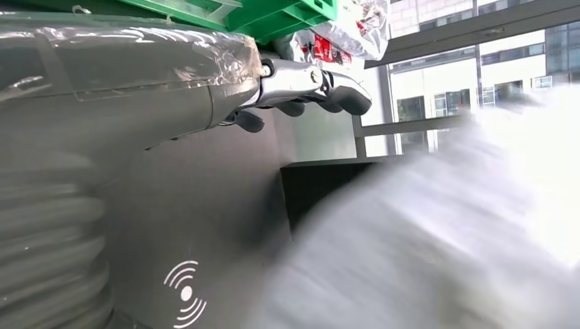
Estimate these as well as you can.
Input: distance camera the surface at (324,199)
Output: 33.8 cm
